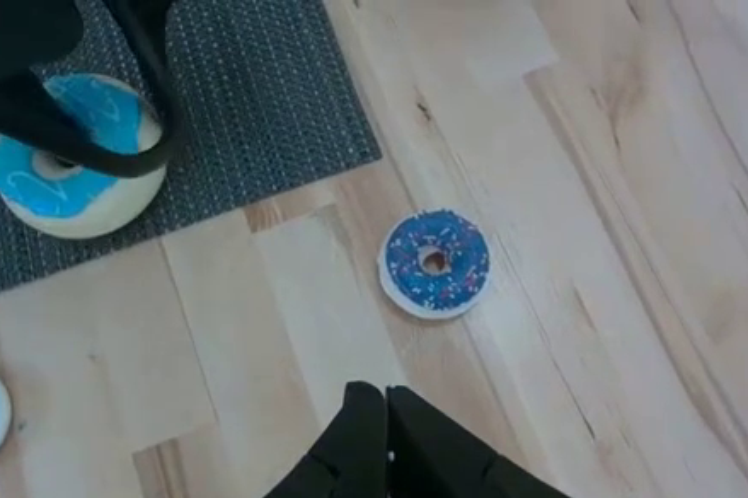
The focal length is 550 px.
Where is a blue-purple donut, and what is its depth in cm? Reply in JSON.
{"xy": [433, 295], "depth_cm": 24.1}
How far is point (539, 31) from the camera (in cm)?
27.9
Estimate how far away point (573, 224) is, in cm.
25.8
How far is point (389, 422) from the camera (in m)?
0.09
